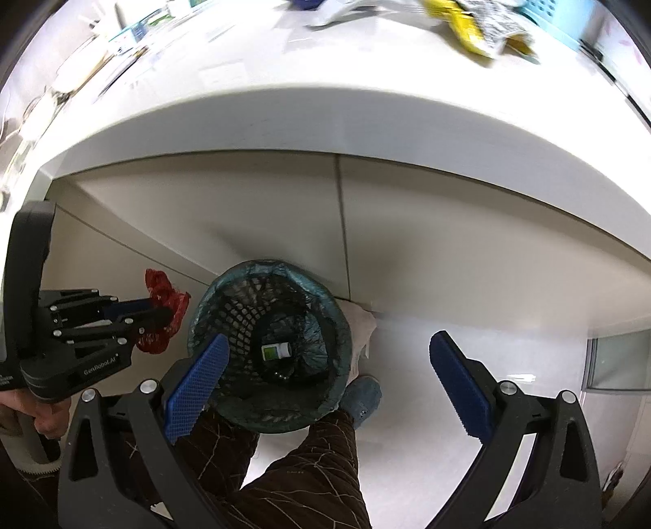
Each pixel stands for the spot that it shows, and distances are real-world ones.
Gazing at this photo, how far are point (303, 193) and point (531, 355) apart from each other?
3.421 feet

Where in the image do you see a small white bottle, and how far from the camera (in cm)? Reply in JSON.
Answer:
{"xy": [276, 351], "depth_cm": 57.1}

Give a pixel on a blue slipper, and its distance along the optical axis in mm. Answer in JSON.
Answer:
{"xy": [364, 397], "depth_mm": 716}

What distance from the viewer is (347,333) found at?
357mm

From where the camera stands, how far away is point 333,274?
0.413m

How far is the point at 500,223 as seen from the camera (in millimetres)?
147

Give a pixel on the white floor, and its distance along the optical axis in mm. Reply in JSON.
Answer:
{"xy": [407, 427], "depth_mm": 712}

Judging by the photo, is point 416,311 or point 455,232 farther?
point 416,311

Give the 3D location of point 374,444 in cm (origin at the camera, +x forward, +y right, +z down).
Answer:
(71.7, 15.3, 63.9)

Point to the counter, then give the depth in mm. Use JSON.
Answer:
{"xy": [326, 122], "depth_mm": 89}

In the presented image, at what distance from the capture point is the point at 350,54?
7.9 cm

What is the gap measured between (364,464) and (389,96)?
101.6 cm

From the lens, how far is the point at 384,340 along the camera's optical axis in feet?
2.630

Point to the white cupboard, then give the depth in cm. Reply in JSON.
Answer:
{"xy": [285, 220], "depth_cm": 24.2}

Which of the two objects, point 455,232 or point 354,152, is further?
point 455,232

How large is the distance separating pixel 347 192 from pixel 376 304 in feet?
1.609

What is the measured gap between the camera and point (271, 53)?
8.6 centimetres

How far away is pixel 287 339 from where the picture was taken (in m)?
0.592

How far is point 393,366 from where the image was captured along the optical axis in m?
0.778

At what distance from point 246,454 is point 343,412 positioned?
0.356m

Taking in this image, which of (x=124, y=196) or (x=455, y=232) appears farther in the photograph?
(x=124, y=196)

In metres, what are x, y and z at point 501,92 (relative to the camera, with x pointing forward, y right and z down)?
(0.068, 0.072, -0.073)
